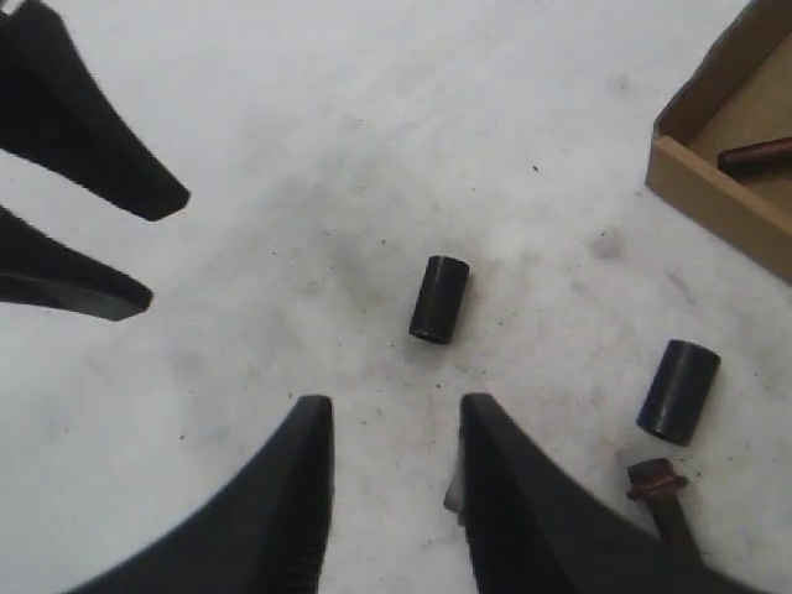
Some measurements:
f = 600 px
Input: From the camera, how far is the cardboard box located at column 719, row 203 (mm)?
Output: Around 216 mm
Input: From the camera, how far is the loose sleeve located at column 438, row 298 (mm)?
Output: Around 239 mm
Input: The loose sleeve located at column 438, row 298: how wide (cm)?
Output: Around 1.8 cm
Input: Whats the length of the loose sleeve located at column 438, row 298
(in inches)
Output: Around 1.4 in
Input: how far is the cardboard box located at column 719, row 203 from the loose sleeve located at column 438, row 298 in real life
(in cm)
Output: Around 10.6 cm
